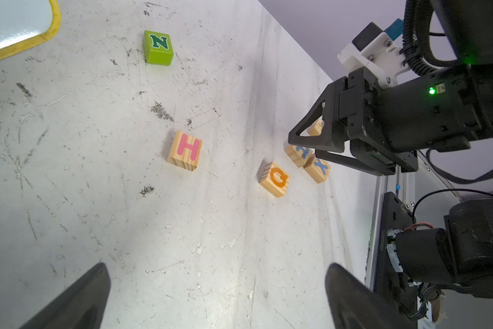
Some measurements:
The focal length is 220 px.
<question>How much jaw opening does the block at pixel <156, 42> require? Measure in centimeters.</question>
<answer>3.4 cm</answer>
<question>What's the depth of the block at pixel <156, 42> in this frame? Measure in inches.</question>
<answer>9.7 in</answer>
